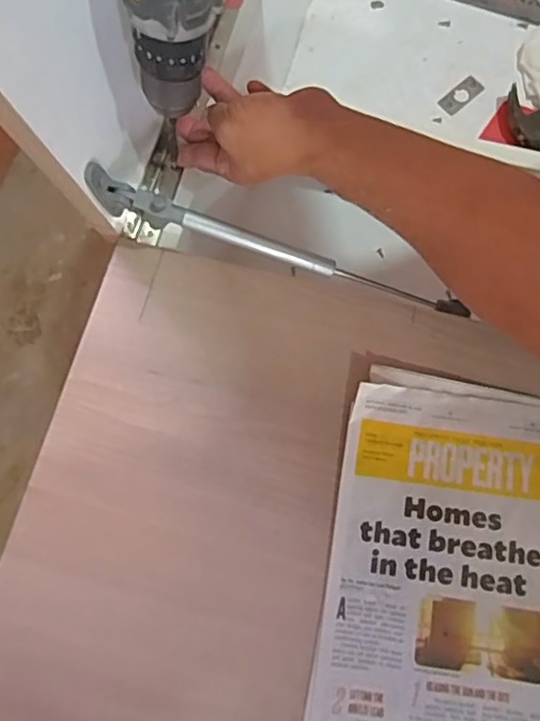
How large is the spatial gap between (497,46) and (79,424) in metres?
0.63

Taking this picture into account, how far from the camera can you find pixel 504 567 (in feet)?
1.32

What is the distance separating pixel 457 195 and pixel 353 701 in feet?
1.06

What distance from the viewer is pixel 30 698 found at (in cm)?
43.2

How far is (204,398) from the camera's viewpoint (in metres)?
0.45

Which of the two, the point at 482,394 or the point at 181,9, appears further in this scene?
the point at 482,394

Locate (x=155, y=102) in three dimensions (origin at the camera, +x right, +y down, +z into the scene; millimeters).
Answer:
(-78, -185, 419)

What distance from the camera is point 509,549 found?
0.41 metres

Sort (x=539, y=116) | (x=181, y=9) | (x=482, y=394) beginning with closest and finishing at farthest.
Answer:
(x=181, y=9)
(x=482, y=394)
(x=539, y=116)

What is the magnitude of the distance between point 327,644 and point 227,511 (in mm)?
107

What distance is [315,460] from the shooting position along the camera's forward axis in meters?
0.43

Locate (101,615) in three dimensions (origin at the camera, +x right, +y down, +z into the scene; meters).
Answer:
(-0.108, 0.165, 0.437)

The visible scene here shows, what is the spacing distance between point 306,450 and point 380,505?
6.3cm

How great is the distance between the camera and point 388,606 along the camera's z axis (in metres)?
0.41

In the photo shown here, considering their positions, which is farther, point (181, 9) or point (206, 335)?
point (206, 335)

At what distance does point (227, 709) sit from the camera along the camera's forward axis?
1.367 feet

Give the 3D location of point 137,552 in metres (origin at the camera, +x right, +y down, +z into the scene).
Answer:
(-0.086, 0.126, 0.439)

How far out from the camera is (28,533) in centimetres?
45.1

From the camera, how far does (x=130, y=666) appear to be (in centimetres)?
42.9

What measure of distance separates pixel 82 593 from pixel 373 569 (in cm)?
19.6

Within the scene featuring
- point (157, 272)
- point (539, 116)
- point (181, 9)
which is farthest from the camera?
point (539, 116)

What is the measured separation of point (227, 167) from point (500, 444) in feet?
0.95

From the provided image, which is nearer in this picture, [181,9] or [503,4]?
[181,9]
